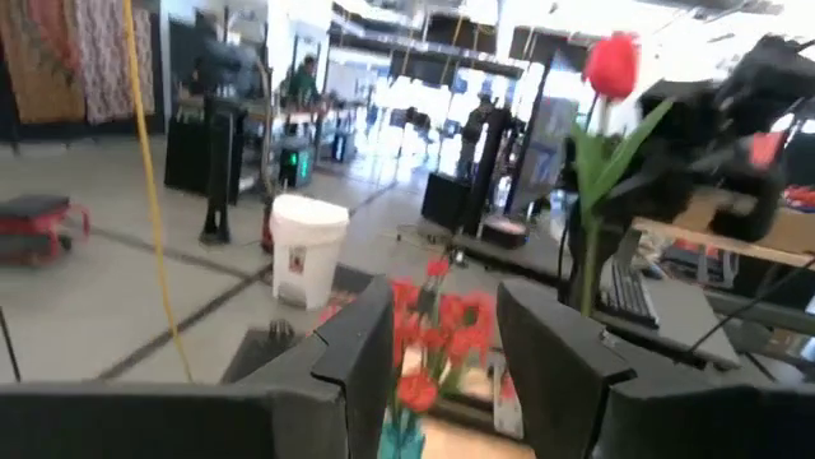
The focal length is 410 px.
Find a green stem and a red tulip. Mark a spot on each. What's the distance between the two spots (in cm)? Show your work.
Green stem: pixel (592, 225), depth ≈ 35.2 cm
Red tulip: pixel (613, 63), depth ≈ 29.0 cm
Offset in the image plane ≈ 11.4 cm
Depth offset = 35.2 - 29.0 = 6.2 cm
Total distance = sqrt(offset in the image plane^2 + depth offset^2) = sqrt(11.4^2 + 6.2^2) = 13.0 cm
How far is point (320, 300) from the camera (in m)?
2.664
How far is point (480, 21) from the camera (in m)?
4.949
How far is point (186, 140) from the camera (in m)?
4.068
